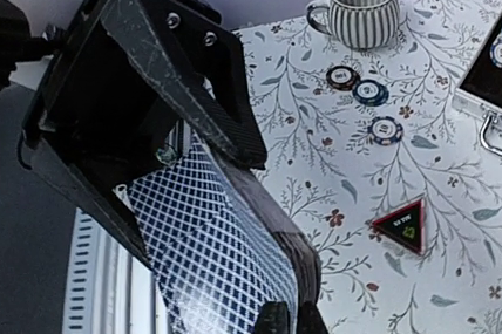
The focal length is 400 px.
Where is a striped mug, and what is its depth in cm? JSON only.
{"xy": [348, 12], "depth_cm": 50.1}
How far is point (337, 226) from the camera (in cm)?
39.0
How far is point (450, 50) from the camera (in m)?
0.53
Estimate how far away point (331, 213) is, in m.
0.40
